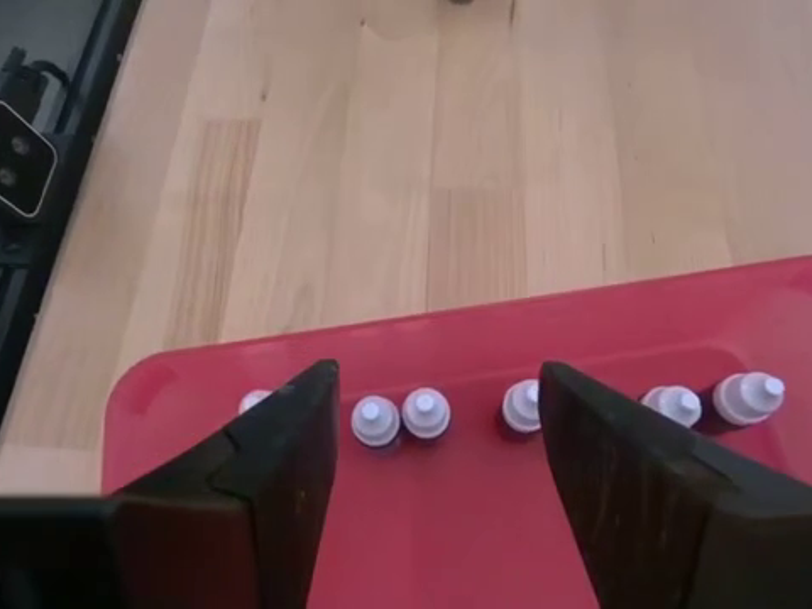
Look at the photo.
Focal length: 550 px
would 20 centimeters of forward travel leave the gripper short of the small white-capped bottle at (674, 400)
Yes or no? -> no
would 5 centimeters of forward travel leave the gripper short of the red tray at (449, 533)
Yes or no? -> yes
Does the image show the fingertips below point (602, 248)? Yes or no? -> Yes.
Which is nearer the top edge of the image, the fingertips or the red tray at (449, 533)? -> The fingertips are closer to the top edge than the red tray at (449, 533).
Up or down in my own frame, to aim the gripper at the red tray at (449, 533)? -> In the gripper frame, pointing straight at the red tray at (449, 533) requires the gripper to move down.
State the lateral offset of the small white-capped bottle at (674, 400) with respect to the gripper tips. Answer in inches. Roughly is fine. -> The left-right offset of the small white-capped bottle at (674, 400) with respect to the end effector is 3 inches right.
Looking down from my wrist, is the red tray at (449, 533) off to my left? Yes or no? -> no
